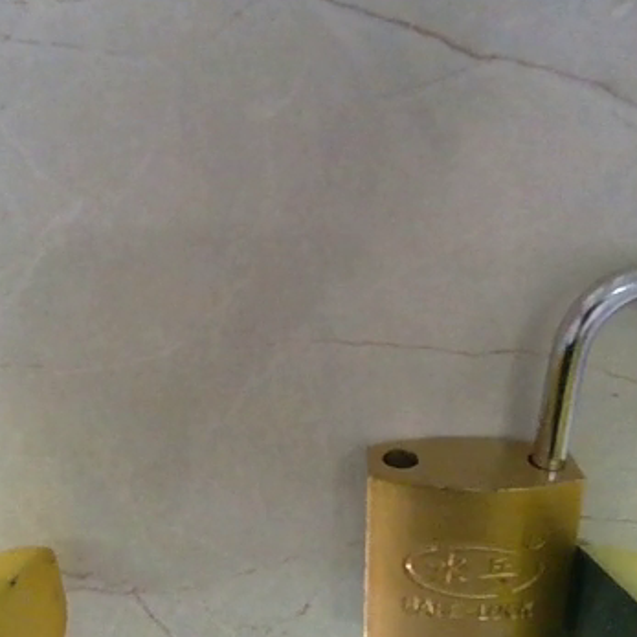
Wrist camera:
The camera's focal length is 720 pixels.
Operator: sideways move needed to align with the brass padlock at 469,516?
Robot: 1.8 cm right
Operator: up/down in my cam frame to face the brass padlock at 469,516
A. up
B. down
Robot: A
